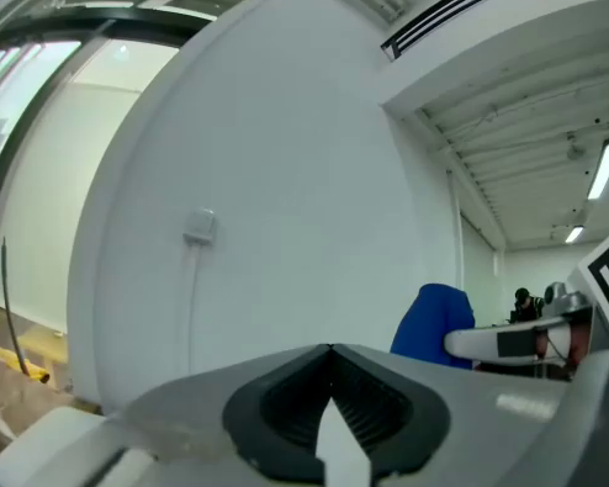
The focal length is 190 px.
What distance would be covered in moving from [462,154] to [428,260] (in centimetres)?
152.5

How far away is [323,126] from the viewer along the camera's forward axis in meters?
0.81

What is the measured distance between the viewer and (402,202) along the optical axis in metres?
1.03

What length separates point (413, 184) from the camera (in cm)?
114.6

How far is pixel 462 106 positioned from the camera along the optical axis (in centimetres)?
105.1

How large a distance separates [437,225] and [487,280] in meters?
2.86

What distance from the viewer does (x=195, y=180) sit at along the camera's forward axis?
52.8cm

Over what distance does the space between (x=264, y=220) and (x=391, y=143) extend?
1.04 m

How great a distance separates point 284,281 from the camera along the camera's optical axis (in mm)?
622

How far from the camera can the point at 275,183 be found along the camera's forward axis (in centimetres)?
65.6

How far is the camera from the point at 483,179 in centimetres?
173.9

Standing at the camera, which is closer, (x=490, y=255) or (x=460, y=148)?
(x=460, y=148)

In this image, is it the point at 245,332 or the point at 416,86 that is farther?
the point at 416,86

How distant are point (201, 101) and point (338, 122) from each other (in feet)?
2.11

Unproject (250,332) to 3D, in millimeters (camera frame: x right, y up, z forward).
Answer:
(-172, -276, 544)

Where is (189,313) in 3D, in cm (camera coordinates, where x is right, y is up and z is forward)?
(-33.0, -19.5, 47.2)

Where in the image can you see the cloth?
(429, 322)

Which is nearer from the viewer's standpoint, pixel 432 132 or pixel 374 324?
pixel 374 324
